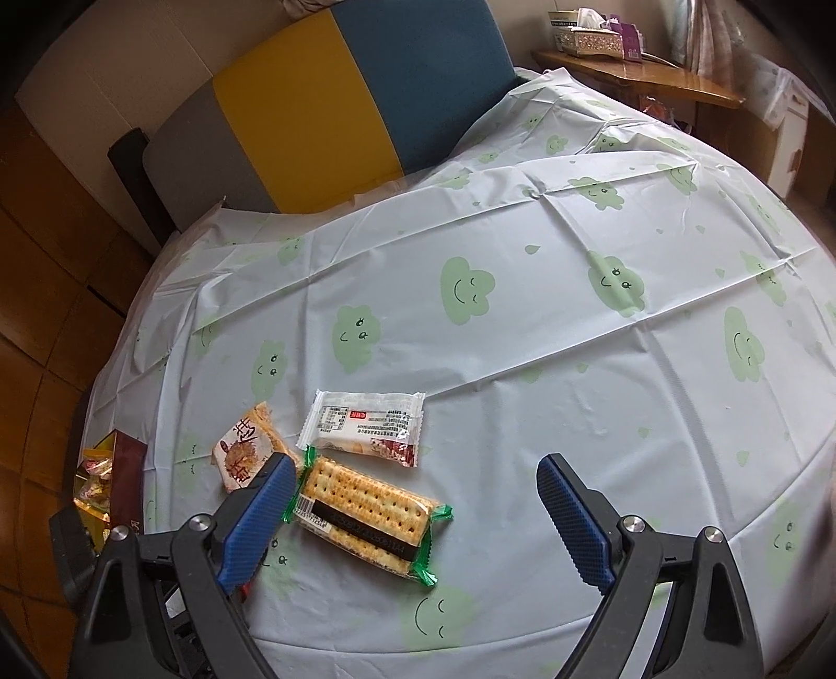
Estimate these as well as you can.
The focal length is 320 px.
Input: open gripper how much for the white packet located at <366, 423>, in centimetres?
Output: 4.2 cm
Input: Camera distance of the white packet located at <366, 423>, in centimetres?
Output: 20.9 cm
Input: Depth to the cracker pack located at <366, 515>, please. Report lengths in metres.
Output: 0.172 m
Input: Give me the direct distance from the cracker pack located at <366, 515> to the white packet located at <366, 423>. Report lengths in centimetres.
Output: 6.1 cm
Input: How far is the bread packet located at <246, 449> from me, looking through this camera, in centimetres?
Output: 21.3 cm
